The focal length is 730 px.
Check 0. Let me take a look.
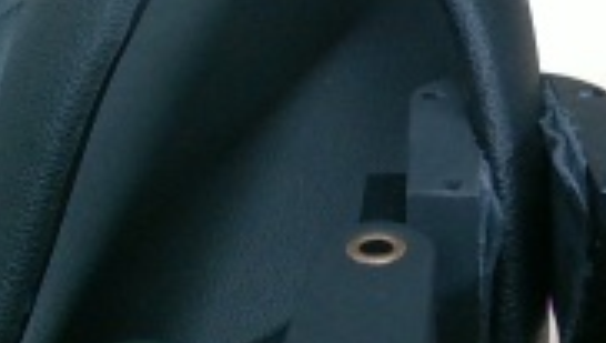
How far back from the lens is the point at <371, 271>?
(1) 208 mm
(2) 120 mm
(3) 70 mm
(3)
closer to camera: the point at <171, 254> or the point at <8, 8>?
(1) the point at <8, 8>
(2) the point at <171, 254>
(2)
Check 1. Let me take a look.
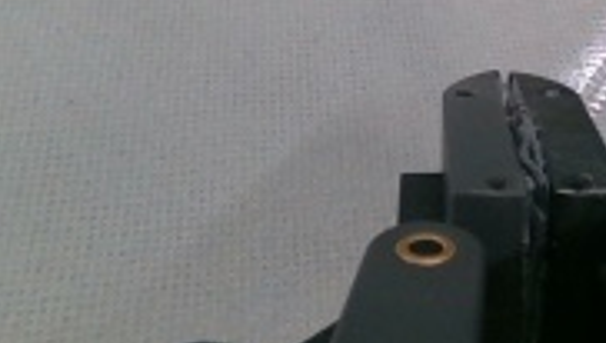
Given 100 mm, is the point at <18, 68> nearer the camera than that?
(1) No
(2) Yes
(1)
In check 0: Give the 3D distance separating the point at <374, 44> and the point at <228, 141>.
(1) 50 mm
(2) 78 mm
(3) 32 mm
(3)
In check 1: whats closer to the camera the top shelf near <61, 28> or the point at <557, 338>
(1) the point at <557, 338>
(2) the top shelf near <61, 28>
(1)
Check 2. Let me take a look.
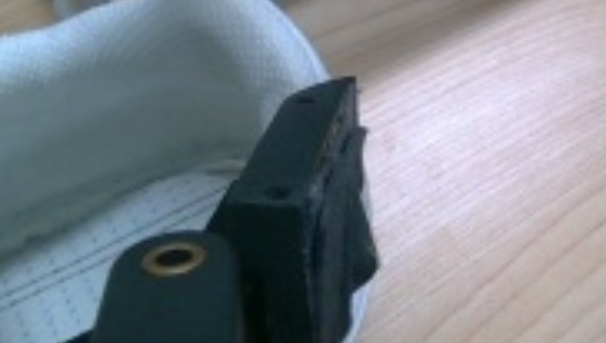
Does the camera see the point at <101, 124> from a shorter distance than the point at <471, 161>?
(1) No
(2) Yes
(2)
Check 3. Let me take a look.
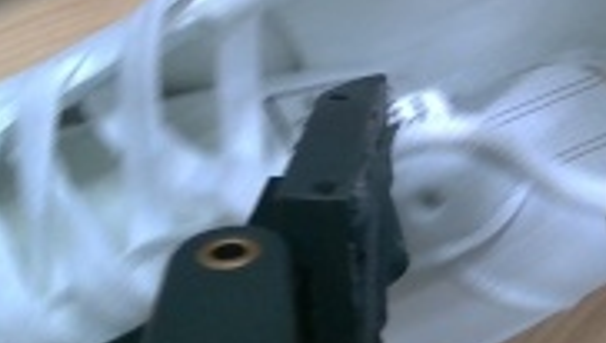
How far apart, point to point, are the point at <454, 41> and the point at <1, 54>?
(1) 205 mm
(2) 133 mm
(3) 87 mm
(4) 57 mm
(2)
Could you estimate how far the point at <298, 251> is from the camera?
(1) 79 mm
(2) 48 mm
(1)
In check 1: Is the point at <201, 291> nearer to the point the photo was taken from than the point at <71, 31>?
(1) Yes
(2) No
(1)
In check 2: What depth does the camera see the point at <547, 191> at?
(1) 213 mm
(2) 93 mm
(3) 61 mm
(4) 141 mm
(1)
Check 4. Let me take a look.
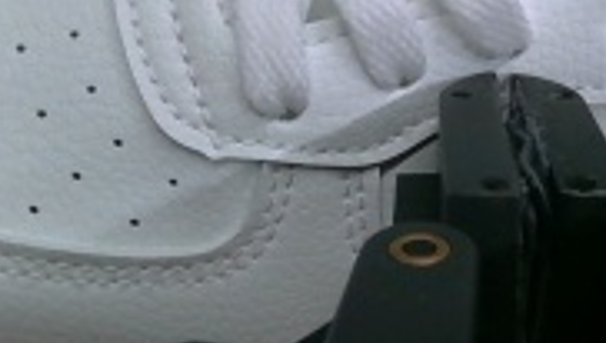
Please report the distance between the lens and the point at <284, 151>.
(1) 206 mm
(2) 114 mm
(2)
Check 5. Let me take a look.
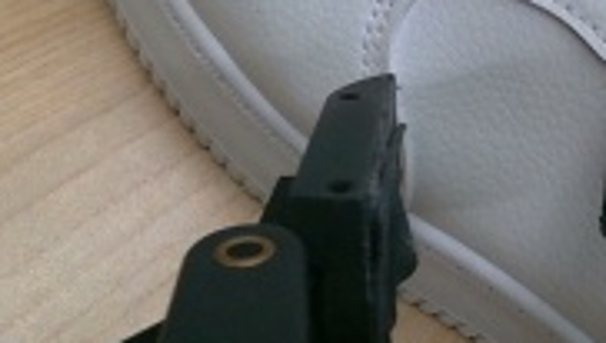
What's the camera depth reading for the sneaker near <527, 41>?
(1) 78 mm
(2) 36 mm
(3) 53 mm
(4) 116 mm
(4)
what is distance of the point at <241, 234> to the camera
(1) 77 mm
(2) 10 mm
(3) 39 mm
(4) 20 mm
(1)
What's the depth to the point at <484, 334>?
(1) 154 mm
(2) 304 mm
(1)
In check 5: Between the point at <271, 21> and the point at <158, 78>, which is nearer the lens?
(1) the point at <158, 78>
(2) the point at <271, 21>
(2)
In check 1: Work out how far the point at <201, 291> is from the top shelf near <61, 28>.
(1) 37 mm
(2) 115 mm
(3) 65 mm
(3)
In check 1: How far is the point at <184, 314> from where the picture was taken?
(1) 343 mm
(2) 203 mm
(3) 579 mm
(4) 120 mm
(4)
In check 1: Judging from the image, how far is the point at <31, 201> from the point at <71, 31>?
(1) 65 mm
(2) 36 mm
(2)
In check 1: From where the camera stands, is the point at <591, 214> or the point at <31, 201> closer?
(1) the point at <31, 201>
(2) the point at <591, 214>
(2)
